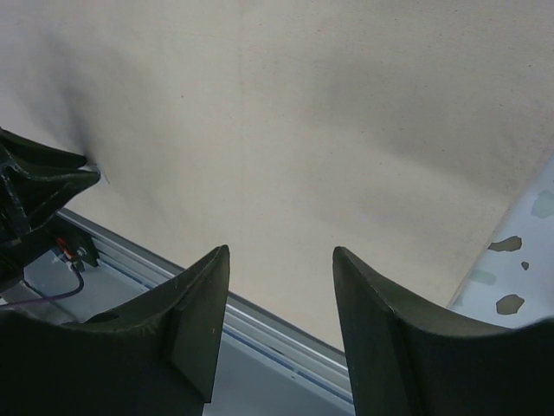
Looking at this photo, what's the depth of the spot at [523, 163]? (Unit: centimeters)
15.1 cm
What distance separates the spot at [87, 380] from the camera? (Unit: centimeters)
4.9 cm
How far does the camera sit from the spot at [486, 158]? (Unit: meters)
0.156 m
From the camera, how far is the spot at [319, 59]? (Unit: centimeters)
16.8 cm
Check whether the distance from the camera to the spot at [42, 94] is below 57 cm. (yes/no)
Yes
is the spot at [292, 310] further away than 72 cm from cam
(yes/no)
No
